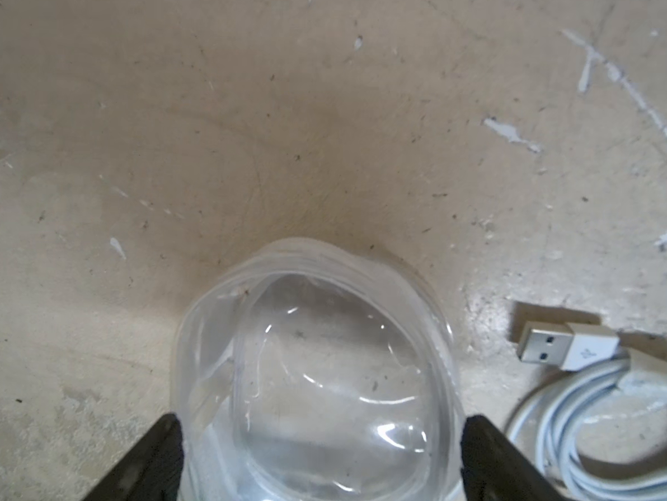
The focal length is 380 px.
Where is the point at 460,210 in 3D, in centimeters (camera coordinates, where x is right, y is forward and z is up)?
(3.8, 11.6, 1.2)

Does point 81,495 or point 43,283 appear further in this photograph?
point 81,495

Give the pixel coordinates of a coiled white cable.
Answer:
(630, 436)

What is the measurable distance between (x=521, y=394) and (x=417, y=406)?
36 mm

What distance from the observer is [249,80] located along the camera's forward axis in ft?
0.364

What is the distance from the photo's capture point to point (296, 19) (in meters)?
0.105

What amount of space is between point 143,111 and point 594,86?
13.3 centimetres

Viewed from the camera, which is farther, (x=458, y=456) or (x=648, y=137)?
(x=458, y=456)

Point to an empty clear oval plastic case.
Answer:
[329, 325]

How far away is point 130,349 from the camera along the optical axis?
145mm

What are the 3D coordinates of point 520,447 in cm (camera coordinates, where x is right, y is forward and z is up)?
(6.5, 13.8, -6.4)

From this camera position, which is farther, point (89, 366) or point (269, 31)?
point (89, 366)

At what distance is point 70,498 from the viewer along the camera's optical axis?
0.566ft

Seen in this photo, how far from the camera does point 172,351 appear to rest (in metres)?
0.142

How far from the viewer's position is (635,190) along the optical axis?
4.29 inches

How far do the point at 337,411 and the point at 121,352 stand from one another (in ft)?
0.280

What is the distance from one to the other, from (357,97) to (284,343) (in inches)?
3.13

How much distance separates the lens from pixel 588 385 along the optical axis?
0.122m

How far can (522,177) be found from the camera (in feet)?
0.365
